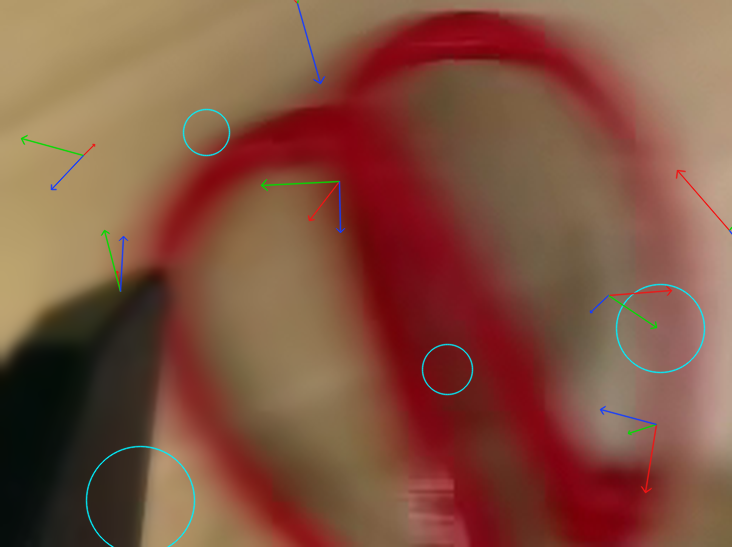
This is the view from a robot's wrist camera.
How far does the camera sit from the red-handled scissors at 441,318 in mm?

174

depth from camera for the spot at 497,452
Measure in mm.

171

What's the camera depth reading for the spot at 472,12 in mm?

185

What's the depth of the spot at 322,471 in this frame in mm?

180

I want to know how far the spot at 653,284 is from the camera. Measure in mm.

172

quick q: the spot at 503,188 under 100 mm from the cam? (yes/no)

No.

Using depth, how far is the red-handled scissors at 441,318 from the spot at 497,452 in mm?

22

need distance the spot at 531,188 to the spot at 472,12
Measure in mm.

31

